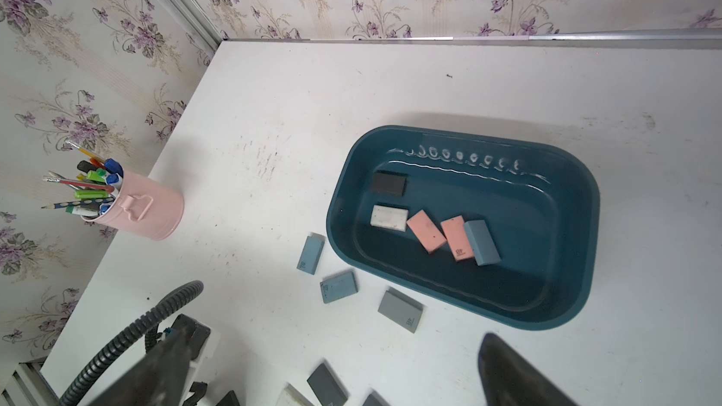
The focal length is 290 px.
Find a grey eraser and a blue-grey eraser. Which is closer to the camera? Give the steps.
Grey eraser: at (400, 309), depth: about 32.9 cm
Blue-grey eraser: at (309, 258), depth: about 39.3 cm
Comparison: 32.9 < 39.3
Answer: grey eraser
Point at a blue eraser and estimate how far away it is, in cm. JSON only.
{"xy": [487, 256], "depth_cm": 30.7}
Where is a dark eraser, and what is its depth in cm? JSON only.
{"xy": [331, 397], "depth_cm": 32.2}
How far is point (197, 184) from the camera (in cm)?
54.1
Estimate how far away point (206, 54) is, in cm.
72.4
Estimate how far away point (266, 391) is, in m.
0.358
